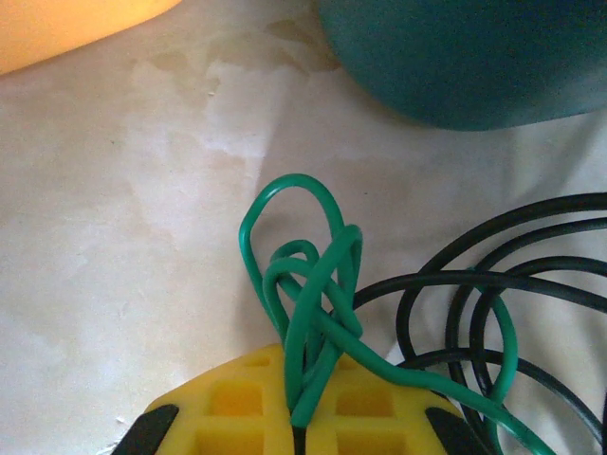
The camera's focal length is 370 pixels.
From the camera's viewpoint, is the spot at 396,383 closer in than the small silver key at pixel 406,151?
I don't see the small silver key anywhere in the frame.
What distance is the tabletop at pixel 123,236 from the camera at, in inches? Roughly is fine.
Depth: 4 in.
Please compute the straight-line distance between the spot at 531,402 and the spot at 456,352. (in inches) Roughly is fine.
1 in or so.
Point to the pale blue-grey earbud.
This image doesn't seem to have a pale blue-grey earbud in it.
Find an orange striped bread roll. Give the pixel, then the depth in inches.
This photo doesn't show any orange striped bread roll.
